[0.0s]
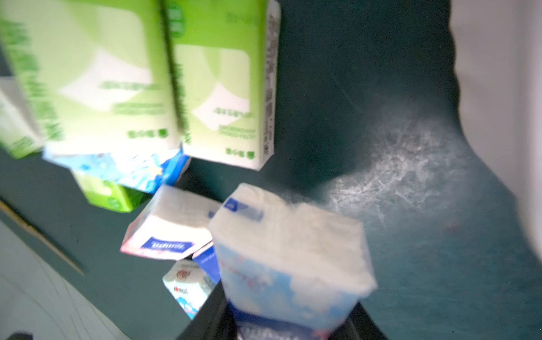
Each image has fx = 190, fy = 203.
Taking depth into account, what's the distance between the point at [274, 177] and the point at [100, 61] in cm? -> Roughly 10.5 cm in a straight line.
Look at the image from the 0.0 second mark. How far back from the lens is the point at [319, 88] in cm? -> It's roughly 10.5 cm from the lens.
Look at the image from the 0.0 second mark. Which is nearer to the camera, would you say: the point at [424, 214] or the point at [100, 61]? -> the point at [100, 61]
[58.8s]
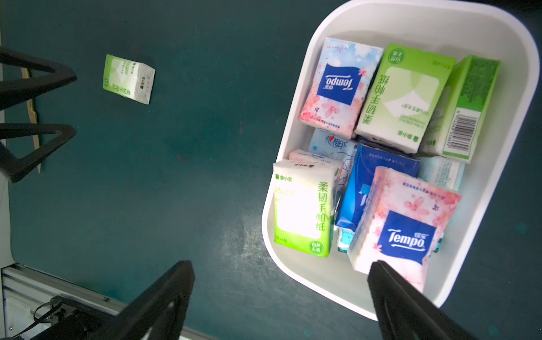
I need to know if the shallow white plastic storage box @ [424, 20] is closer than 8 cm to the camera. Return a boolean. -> false
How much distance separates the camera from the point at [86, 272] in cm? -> It's about 36.9 cm away.
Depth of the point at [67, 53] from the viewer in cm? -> About 37.1 cm.
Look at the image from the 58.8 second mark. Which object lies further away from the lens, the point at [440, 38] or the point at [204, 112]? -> The point at [204, 112] is the farther one.
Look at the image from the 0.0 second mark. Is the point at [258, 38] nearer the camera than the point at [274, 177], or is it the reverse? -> The point at [258, 38].
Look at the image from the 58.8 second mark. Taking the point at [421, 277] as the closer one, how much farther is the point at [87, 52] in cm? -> The point at [87, 52] is farther by 21.4 cm.
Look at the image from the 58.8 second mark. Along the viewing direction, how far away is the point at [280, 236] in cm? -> Somewhere near 17.6 cm.
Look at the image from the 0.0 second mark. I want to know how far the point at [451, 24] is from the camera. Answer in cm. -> About 7.7 cm.
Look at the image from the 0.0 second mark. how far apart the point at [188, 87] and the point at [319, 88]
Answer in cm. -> Approximately 6.8 cm.
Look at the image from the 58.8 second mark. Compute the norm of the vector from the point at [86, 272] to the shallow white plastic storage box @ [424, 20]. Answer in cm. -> Approximately 61.5 cm.
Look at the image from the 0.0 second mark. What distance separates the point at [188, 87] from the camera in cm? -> I'd say 9.3 cm.
